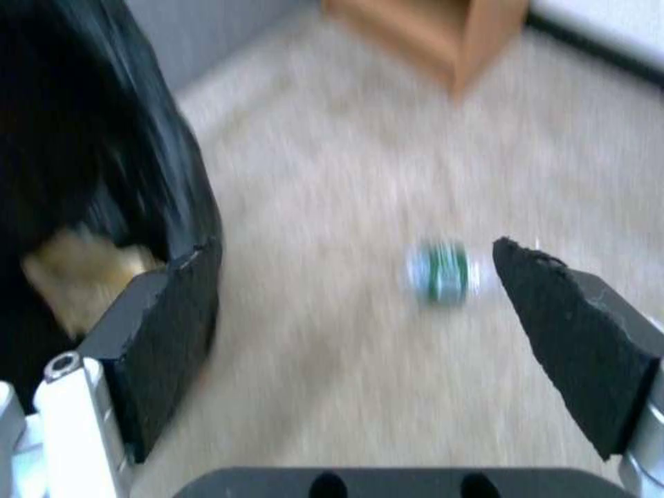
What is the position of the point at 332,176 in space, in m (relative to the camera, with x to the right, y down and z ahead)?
(-0.002, -0.101, 0.614)

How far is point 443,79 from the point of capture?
723 millimetres

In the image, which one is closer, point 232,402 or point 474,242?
point 232,402

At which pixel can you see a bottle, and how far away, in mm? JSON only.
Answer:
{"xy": [443, 274], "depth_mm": 452}

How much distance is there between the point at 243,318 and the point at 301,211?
0.558ft

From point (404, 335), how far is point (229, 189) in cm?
35.4

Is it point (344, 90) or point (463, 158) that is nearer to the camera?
point (463, 158)

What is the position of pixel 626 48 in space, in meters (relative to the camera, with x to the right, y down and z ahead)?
(0.643, -0.333, 0.736)

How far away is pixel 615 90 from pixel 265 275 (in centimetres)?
81.2

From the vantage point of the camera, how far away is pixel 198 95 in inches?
28.45

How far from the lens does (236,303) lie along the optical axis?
49.3cm

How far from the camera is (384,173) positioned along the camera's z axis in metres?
0.62

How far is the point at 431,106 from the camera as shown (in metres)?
0.71

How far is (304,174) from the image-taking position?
24.21 inches

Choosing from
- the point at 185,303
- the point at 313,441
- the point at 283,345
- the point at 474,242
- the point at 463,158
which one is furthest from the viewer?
the point at 463,158

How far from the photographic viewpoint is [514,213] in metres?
0.58

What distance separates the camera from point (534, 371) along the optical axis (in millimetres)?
448

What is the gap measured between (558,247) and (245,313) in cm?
50.0
